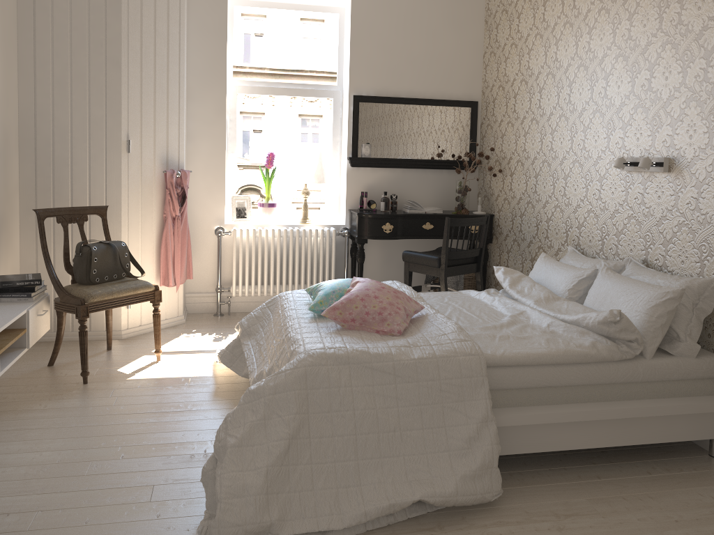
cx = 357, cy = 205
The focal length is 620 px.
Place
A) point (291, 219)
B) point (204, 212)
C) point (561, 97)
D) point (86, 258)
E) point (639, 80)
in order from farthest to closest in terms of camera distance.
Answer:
point (291, 219) > point (204, 212) > point (561, 97) > point (86, 258) > point (639, 80)

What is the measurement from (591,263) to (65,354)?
3086 millimetres

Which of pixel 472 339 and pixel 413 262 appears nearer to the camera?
pixel 472 339

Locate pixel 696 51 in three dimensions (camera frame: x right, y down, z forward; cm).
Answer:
(153, -69, 277)

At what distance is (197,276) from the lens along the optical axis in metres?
4.76

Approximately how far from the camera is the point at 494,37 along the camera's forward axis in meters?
4.89

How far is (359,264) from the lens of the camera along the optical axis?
4678 mm

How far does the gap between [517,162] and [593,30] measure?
3.82 ft

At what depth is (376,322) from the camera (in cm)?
254

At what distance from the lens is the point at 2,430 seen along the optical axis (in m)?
2.67

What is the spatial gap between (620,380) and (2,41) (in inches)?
145

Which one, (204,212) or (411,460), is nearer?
(411,460)

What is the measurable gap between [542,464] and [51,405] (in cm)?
227

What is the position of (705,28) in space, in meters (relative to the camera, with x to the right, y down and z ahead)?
(1.54, -0.78, 2.72)

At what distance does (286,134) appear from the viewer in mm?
5067

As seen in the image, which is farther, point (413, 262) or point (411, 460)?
point (413, 262)

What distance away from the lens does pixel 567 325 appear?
2647mm

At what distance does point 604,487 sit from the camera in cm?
233

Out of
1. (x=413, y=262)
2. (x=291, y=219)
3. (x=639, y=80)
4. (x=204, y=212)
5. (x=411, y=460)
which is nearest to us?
(x=411, y=460)

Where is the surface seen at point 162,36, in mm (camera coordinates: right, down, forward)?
(-1318, -1148, 4176)

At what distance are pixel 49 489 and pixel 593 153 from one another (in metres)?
3.10

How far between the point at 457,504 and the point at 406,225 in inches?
107

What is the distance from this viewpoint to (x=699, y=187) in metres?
2.74
